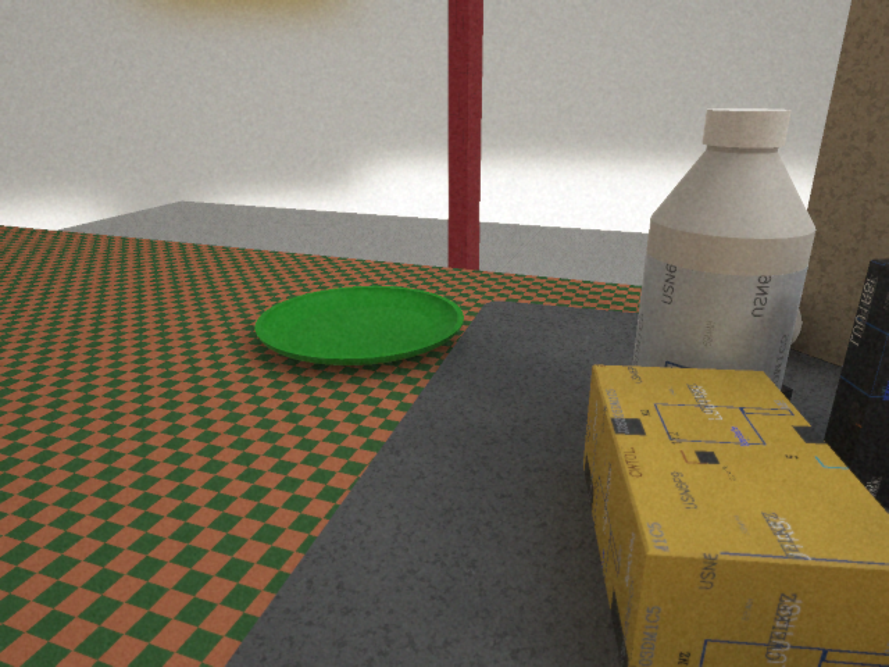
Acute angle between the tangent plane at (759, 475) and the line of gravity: 90 degrees
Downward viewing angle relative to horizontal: 22 degrees
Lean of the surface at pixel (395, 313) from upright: 89 degrees
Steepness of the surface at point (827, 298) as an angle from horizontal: 90 degrees
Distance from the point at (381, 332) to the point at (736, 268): 22.9 centimetres
